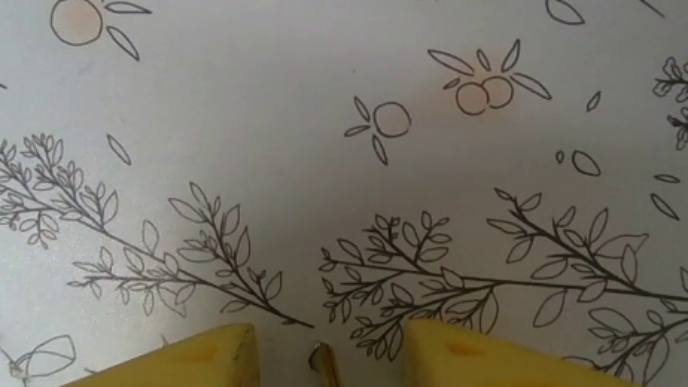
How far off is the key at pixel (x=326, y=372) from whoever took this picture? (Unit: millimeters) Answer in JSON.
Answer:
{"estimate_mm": 94}
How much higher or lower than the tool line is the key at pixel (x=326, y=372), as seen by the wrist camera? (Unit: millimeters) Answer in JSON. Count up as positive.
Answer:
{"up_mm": -4}
